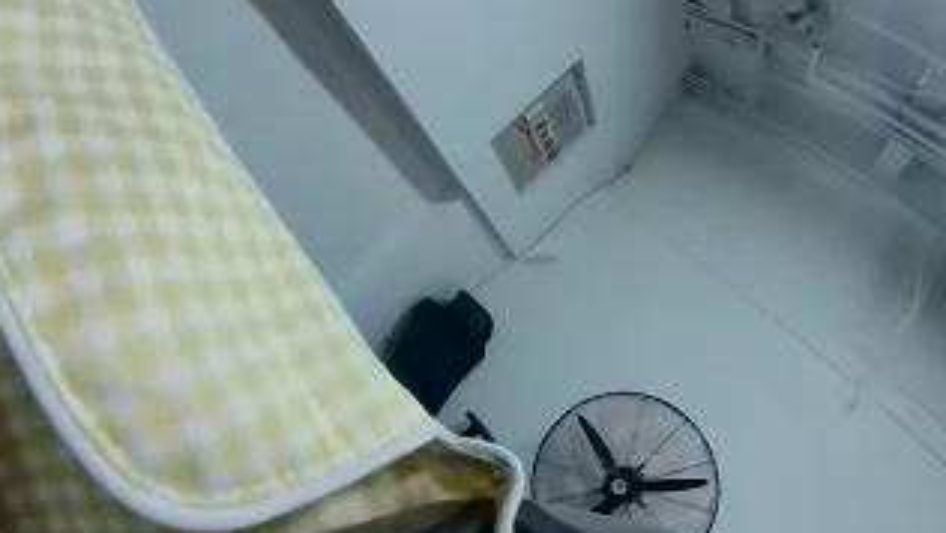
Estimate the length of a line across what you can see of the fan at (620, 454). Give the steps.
Actual size ≈ 75.8 cm
Edge pixels: (546, 437), (718, 477)
Apparent size = √((718 − 546)² + (477 − 437)²) = 177 px
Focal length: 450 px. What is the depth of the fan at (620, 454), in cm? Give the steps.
Distance = focal length × actual size ÷ apparent size = 450 × 75.8 ÷ 177 = 192.7 cm
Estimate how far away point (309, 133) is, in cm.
140.8
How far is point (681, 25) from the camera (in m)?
2.212
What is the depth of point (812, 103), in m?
2.088
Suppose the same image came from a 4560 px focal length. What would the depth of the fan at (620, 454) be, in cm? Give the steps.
Distance = focal length × actual size ÷ apparent size = 4560 × 75.8 ÷ 177 = 1952.8 cm
